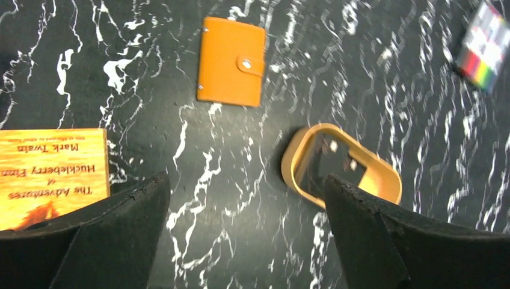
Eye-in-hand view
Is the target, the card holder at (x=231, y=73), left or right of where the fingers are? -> left
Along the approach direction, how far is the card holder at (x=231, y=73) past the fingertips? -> 202 millimeters
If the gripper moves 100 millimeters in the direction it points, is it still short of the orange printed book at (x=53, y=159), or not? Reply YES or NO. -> NO
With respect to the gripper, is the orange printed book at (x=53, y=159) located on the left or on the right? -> left
